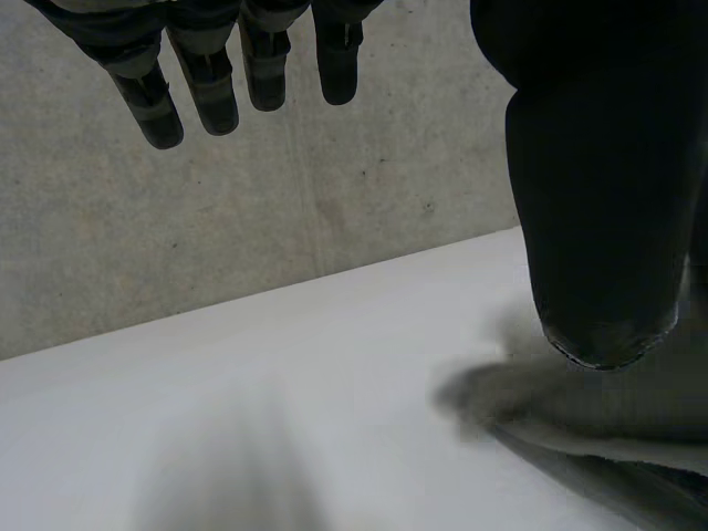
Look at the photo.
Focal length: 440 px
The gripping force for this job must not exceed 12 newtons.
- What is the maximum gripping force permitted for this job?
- 12 newtons
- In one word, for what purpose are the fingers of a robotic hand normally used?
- Grasping
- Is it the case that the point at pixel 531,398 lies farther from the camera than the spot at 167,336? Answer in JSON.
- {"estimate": false}
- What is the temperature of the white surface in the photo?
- The temperature of the white surface cannot be determined from the photo.
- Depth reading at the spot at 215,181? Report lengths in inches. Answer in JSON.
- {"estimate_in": 24.8}
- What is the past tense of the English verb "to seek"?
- It is "sought".
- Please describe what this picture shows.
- The picture shows the dark fingers of a robotic hand above a smooth white surface, with a mottled grey surface beyond it and a grey form at the lower right.
